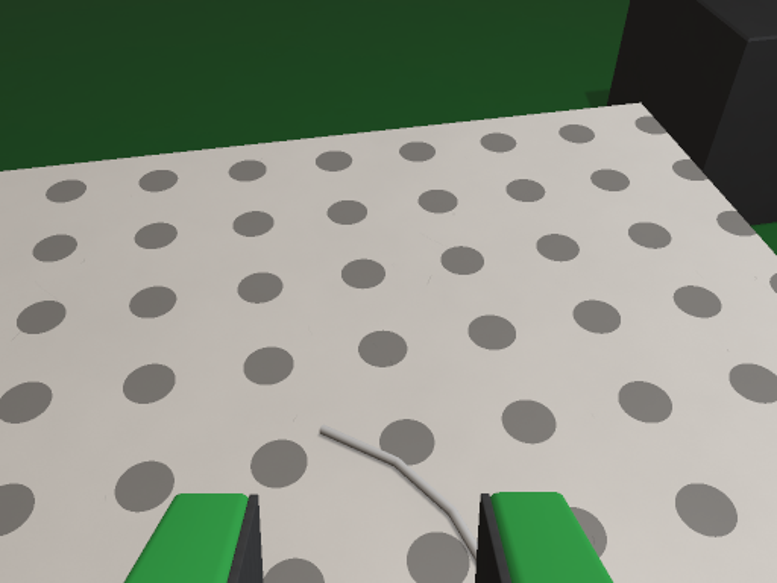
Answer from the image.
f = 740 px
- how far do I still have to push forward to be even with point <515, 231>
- about 0.284 m
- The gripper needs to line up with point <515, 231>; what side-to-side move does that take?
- 0.072 m to the right
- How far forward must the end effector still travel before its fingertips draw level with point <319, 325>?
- about 0.227 m
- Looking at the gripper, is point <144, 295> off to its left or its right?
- left
